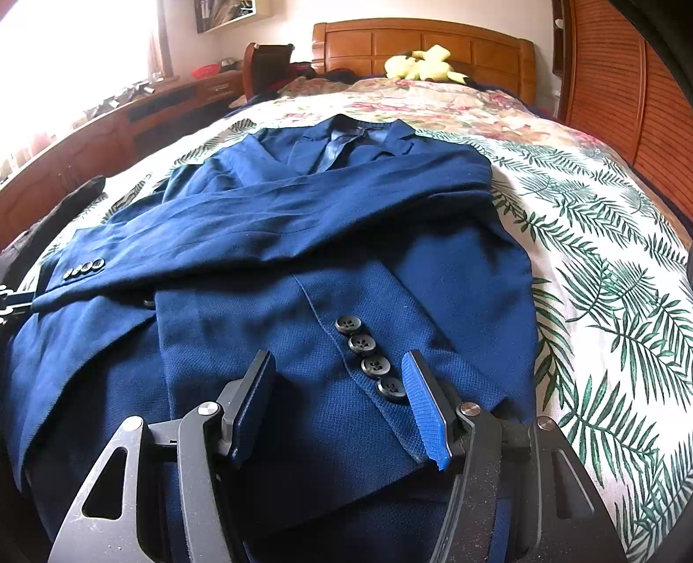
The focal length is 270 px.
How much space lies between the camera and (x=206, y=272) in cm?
15.6

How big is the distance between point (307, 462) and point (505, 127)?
2.721 feet

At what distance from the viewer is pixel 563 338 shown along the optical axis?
0.14 m

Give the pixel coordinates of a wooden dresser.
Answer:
(103, 140)

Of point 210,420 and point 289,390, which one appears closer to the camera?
point 210,420

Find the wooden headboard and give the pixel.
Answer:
[425,43]

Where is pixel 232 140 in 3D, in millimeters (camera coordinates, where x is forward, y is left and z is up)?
(510, 252, 318)

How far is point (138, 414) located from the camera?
88 mm

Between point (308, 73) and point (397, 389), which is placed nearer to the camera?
point (397, 389)

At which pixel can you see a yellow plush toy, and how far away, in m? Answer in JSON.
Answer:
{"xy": [421, 65], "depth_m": 1.119}

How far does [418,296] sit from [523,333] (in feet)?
0.21

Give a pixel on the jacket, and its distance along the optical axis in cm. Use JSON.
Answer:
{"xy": [346, 224], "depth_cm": 17.6}

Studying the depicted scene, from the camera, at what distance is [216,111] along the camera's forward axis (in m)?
1.28

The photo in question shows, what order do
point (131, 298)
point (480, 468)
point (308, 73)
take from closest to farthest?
point (480, 468) → point (131, 298) → point (308, 73)

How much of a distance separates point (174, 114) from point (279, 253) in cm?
150.7

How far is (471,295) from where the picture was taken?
0.483 feet

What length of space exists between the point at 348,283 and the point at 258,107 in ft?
3.81

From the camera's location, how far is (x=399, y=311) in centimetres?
14.3

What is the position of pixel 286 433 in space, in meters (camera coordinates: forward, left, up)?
(0.095, 0.024, -0.061)

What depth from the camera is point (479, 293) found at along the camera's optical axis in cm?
14.7

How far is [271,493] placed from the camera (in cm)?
7.5
